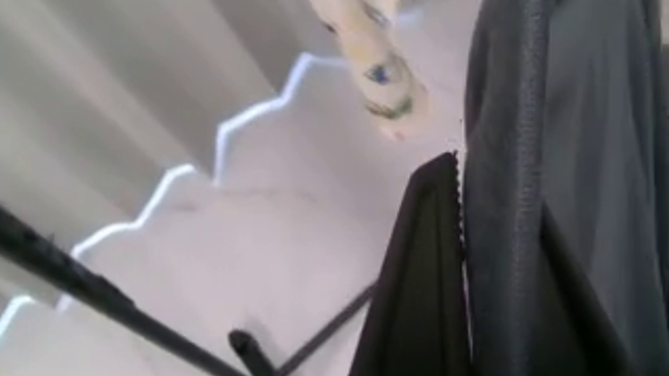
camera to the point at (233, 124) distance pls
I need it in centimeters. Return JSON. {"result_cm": 157.4}
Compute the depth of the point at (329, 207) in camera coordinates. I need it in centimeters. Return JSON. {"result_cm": 137.5}
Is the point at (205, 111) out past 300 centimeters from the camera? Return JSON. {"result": false}
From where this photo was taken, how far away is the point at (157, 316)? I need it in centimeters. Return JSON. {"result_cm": 138.7}
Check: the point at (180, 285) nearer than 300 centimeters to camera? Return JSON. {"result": true}
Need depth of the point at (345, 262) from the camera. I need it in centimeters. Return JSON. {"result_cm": 129.1}
